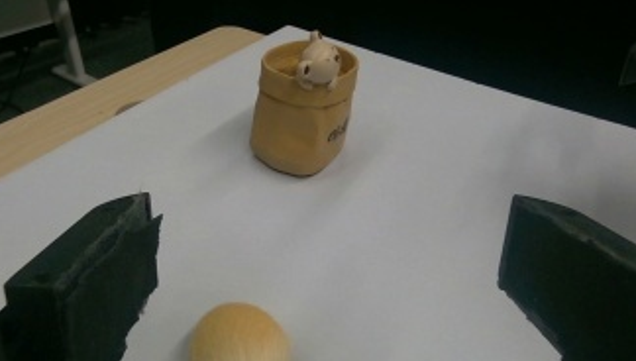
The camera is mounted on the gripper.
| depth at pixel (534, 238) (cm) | 8.2 |
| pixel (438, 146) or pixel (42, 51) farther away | pixel (42, 51) |
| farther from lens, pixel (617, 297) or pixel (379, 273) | pixel (379, 273) |
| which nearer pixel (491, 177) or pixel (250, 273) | pixel (250, 273) |
